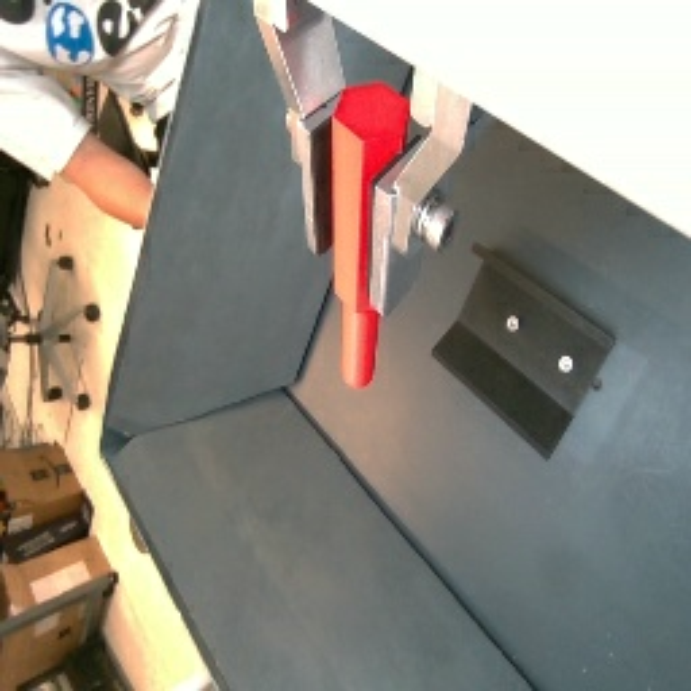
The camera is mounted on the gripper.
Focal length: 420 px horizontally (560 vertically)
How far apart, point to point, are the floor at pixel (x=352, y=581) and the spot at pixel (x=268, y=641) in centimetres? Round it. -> 9
